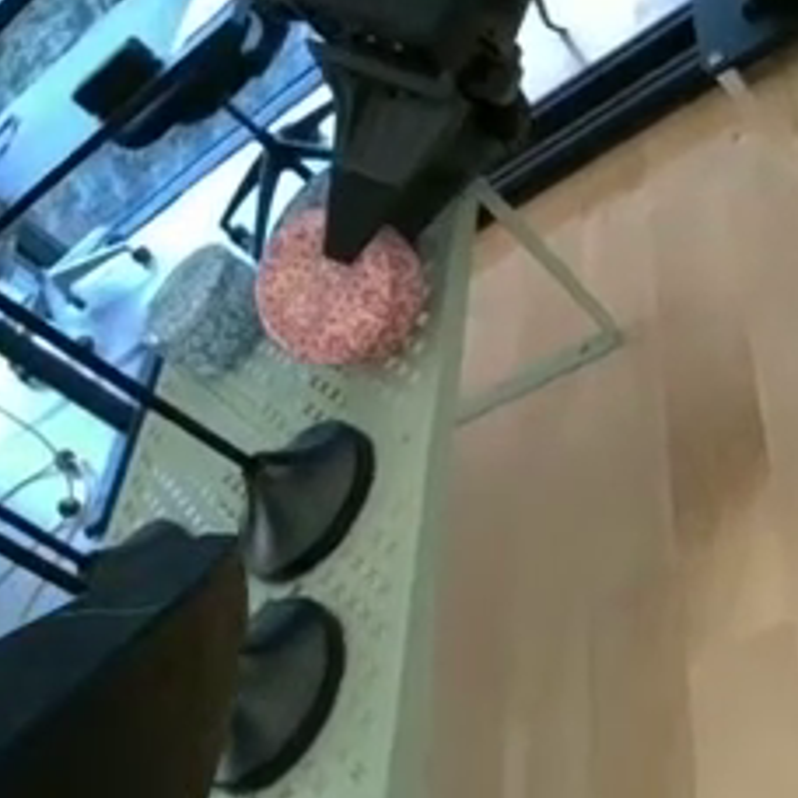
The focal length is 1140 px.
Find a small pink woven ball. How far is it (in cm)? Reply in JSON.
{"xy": [341, 309], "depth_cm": 44.3}
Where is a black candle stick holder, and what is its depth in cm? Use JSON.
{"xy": [309, 481], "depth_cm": 42.7}
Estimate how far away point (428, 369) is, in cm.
44.5
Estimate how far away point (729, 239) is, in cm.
59.0
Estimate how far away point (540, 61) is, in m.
0.825
